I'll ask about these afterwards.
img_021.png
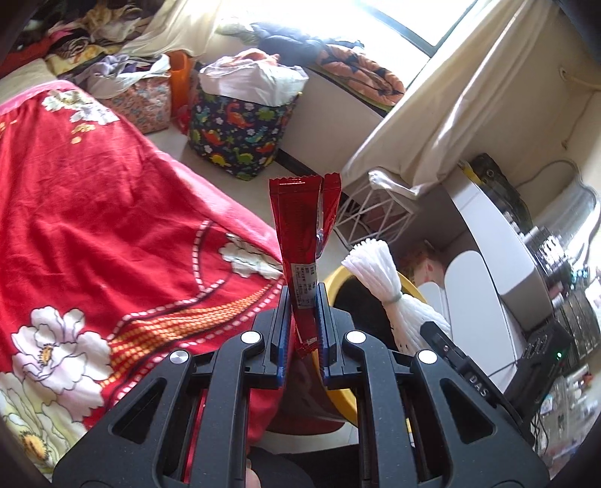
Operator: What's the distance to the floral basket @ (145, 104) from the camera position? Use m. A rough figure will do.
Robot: 0.84
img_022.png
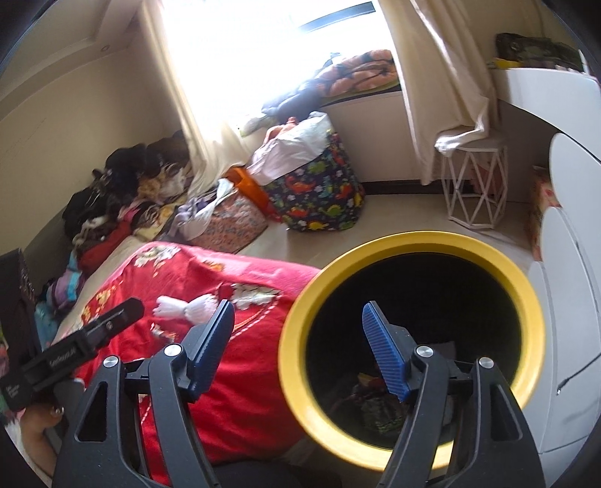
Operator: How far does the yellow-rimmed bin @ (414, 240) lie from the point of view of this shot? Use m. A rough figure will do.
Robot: 0.27
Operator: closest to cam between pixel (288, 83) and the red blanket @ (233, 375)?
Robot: red blanket @ (233, 375)
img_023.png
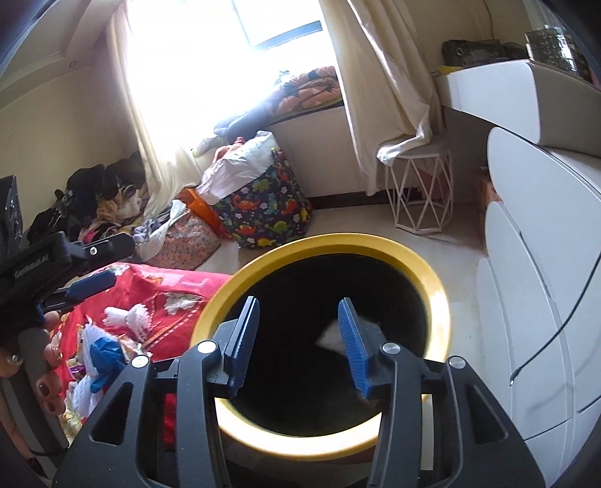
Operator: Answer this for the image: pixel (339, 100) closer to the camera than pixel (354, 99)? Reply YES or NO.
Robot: NO
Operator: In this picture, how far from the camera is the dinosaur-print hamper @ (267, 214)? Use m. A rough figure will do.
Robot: 1.18
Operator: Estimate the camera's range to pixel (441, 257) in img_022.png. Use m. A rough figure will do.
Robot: 0.25
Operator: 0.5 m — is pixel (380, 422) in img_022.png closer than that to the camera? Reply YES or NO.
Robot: YES
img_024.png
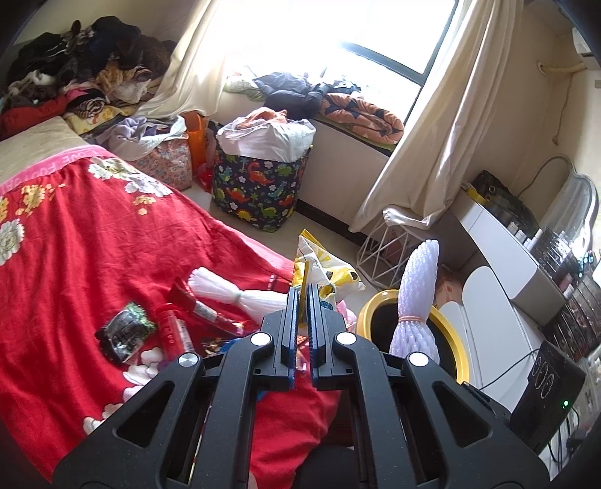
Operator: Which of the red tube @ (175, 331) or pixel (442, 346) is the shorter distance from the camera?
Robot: red tube @ (175, 331)
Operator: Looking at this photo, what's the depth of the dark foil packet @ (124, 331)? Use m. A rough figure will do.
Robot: 0.18
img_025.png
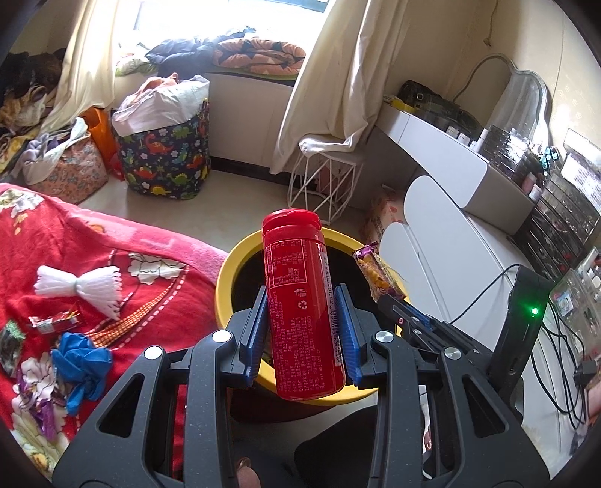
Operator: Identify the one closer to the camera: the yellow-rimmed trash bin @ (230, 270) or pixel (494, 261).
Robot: yellow-rimmed trash bin @ (230, 270)
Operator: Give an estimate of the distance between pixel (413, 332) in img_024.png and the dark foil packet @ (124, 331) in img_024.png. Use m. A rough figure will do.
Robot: 0.28
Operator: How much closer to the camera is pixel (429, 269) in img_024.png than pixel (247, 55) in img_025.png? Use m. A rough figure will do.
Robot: 0.76
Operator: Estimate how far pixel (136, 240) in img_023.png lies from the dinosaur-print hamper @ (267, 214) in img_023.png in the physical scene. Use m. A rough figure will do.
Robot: 0.92
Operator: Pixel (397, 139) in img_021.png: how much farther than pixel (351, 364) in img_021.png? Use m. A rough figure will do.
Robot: 0.96
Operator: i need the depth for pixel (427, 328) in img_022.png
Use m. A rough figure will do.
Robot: 0.31
